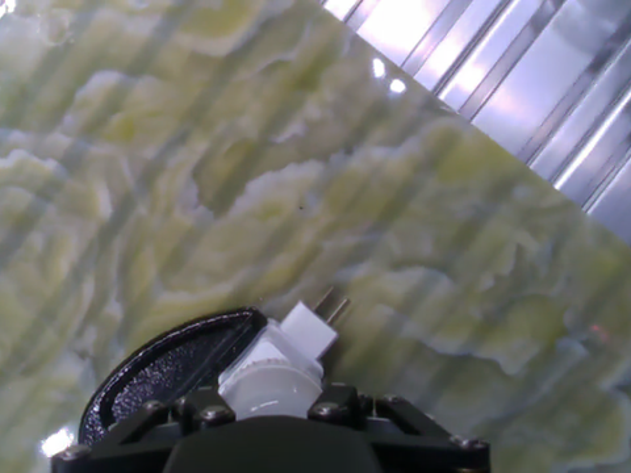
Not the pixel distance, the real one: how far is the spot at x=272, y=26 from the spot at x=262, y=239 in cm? ~11.6 cm.
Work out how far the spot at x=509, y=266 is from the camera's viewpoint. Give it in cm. ~33.4 cm.
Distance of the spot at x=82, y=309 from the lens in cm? ~33.1 cm.
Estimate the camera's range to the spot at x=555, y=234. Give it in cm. ~33.3 cm.
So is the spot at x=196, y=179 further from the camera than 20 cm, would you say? Yes.
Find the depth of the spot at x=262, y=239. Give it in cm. ~33.0 cm.
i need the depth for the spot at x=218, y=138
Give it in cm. ~32.5 cm.
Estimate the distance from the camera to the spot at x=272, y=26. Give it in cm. ~32.1 cm.
